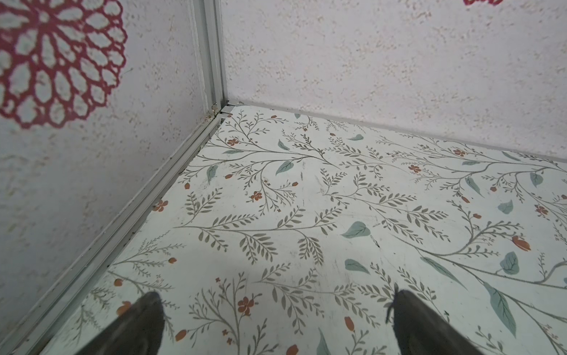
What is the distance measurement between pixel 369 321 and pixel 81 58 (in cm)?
34.9

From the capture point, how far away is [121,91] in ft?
0.940

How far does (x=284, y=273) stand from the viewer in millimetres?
229

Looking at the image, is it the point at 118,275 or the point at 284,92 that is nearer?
the point at 118,275

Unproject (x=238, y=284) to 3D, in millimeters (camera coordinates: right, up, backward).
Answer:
(-40, -88, -220)

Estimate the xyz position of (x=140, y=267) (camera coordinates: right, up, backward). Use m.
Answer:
(-0.130, -0.076, -0.225)

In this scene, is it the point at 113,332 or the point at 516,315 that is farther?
the point at 516,315

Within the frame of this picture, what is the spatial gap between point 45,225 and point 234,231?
180mm

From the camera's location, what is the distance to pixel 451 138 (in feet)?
1.431

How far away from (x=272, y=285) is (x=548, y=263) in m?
0.277

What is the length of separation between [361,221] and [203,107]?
355 millimetres

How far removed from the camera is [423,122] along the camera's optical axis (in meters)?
0.432

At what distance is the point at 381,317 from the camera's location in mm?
206

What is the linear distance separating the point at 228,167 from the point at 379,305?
224 millimetres

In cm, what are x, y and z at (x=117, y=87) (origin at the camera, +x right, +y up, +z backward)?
(-19.5, 9.9, -28.1)

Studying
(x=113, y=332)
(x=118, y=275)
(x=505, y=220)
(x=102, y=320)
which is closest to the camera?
(x=113, y=332)

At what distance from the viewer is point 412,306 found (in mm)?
81

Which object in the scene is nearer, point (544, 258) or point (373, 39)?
point (544, 258)

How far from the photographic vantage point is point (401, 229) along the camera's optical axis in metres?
0.269

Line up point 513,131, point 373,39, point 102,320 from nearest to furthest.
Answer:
1. point 102,320
2. point 373,39
3. point 513,131

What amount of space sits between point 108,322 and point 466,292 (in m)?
0.302

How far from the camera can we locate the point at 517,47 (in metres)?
0.338

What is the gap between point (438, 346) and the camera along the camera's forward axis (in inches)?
2.64
